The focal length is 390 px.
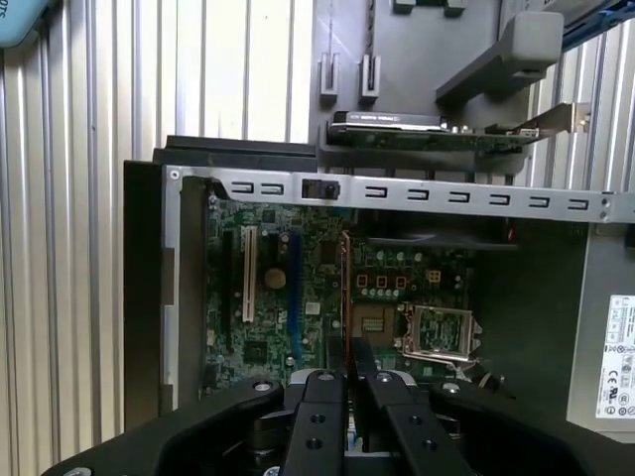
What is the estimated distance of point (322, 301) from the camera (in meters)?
0.371

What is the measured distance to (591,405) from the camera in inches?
9.42

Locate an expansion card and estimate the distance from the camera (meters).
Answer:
[427,134], 0.294 meters

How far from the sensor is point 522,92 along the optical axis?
365 millimetres

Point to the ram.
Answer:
(346,288)

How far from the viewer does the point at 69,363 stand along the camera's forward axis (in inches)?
14.97

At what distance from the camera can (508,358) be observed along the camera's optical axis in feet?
1.010

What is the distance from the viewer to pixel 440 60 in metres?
0.356

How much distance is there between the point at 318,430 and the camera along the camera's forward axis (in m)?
0.084

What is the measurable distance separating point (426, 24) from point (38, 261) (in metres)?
0.424

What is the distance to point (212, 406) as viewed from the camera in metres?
0.098

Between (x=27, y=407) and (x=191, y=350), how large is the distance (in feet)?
0.763

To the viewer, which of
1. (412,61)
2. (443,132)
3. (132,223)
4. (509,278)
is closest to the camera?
(132,223)

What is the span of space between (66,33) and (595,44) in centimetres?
49.0

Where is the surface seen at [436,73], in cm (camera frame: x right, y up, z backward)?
(10.8, 15.5, -35.7)

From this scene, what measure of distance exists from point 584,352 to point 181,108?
0.368 meters

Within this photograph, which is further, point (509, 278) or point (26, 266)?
point (26, 266)

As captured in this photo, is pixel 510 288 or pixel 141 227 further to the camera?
pixel 510 288

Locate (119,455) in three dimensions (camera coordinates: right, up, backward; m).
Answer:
(-0.040, -0.042, -0.077)
